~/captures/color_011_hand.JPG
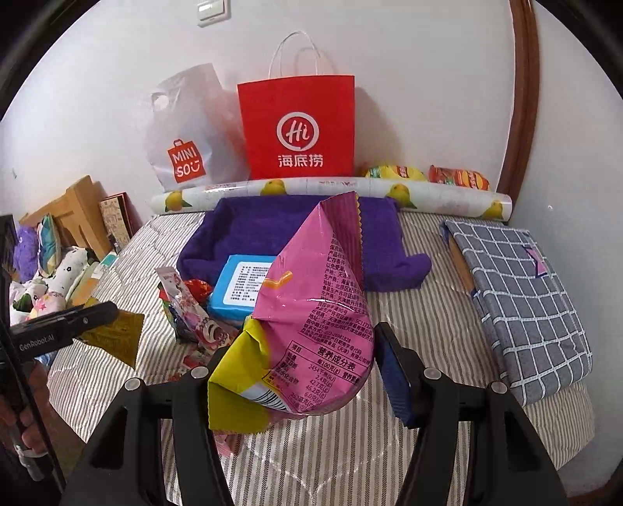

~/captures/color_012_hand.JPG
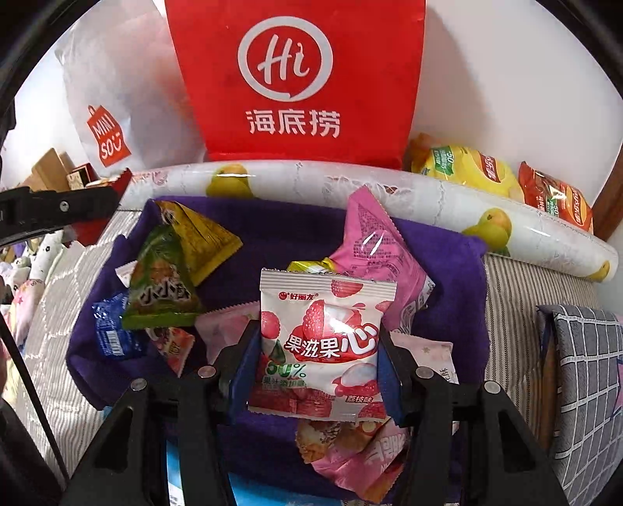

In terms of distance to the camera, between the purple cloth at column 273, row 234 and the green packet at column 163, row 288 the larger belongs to the purple cloth.
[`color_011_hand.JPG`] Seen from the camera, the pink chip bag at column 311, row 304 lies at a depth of 9.1 cm.
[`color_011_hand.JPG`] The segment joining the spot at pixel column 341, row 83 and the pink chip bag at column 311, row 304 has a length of 43.6 cm.
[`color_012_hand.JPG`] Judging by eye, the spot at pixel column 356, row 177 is 18.5 cm from the camera.
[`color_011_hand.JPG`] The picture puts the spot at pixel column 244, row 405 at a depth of 7.2 cm.
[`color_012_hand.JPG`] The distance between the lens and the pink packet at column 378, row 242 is 14.5 cm.
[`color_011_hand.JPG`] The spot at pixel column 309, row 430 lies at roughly 19.2 cm from the camera.
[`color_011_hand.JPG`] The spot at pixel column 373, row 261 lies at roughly 34.5 cm from the camera.
